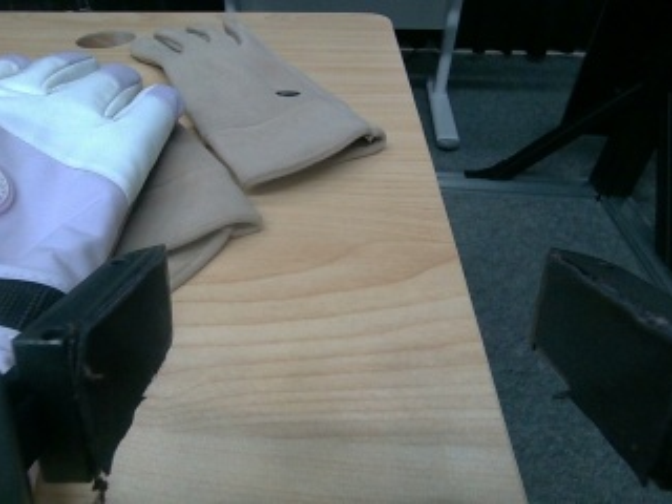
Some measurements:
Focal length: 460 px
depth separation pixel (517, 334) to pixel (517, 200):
32.9cm
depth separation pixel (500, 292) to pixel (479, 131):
50.5cm
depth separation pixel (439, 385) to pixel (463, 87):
160.9cm
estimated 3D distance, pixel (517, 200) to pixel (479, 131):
35.7cm
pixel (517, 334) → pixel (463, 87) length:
116.3cm
